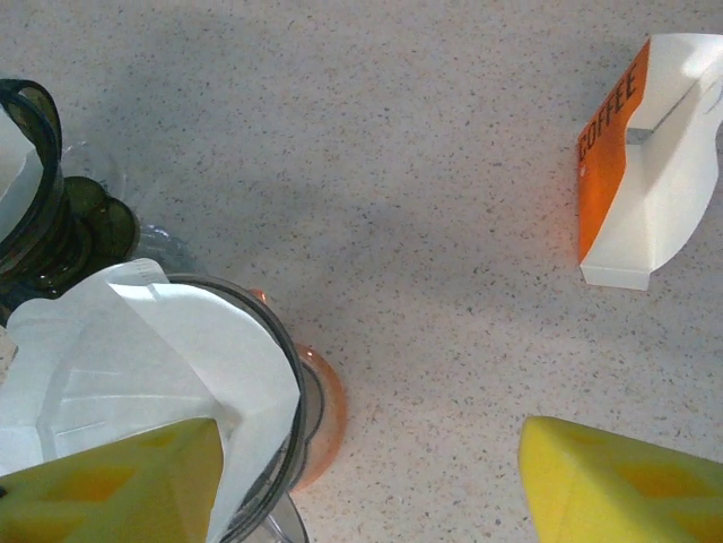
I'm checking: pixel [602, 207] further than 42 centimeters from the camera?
no

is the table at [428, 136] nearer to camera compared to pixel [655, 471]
no

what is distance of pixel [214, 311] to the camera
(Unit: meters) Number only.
0.165

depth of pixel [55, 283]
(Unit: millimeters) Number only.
244

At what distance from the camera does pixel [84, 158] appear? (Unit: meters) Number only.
0.392

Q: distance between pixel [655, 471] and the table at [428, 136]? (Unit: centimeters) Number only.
34.8

